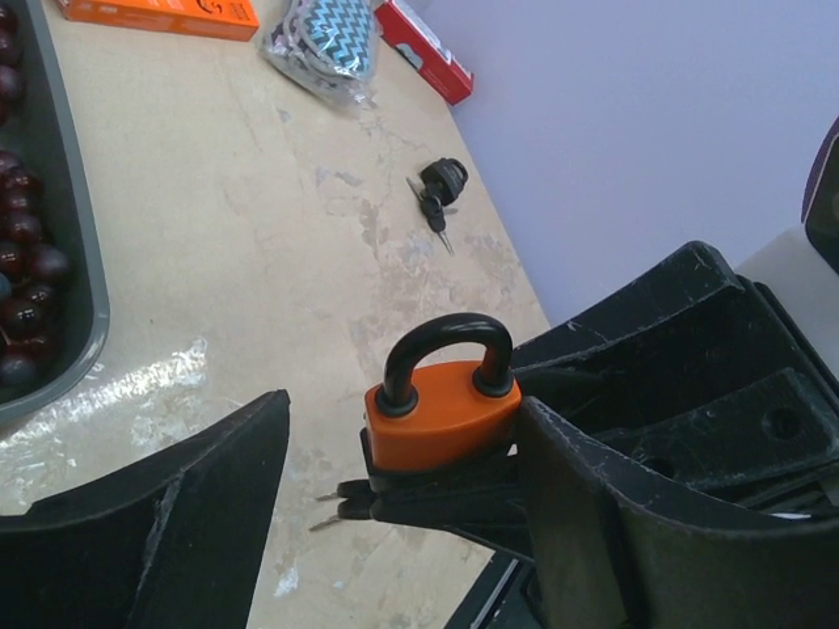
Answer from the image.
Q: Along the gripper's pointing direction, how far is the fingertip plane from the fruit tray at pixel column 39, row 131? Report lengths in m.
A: 0.218 meters ahead.
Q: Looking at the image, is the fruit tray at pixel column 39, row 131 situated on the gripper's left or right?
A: That's left.
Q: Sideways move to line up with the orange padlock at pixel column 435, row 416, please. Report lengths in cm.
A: Best guess: 1.0 centimeters to the right.
